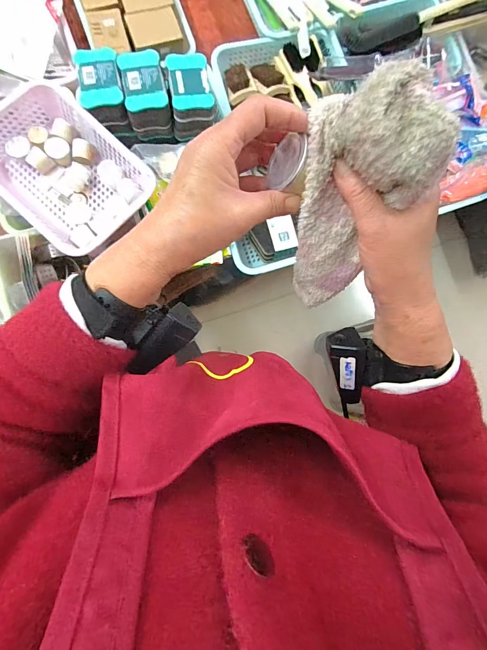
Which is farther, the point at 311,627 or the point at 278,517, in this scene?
the point at 278,517

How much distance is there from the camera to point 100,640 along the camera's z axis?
0.111 m

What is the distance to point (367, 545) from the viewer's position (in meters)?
0.168

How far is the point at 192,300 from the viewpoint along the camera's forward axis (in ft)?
3.406

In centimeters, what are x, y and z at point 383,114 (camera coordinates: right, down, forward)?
(7.9, -11.9, 18.5)

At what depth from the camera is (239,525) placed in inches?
6.36

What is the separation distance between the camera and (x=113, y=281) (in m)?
0.228

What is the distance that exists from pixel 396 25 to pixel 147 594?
116.2cm

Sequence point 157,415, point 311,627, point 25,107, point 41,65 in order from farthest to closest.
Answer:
point 41,65
point 25,107
point 157,415
point 311,627

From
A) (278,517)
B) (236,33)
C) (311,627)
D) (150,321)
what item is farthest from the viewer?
(236,33)

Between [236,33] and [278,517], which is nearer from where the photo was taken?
[278,517]

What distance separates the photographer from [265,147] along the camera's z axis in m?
0.257

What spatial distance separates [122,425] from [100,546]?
7.1cm

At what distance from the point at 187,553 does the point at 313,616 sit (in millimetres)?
59

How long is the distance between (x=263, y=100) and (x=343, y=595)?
0.274 m

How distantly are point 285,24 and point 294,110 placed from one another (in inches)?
32.67

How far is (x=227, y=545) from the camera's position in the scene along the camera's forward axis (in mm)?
149

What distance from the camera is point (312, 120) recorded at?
215 millimetres

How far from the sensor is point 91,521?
14.4cm

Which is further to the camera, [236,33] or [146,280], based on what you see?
[236,33]

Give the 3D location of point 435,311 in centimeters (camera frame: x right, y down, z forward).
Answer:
(14.4, -1.0, 24.6)

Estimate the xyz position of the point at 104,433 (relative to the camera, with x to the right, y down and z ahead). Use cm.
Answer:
(-8.1, 6.3, 19.1)

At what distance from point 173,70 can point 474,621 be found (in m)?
0.823
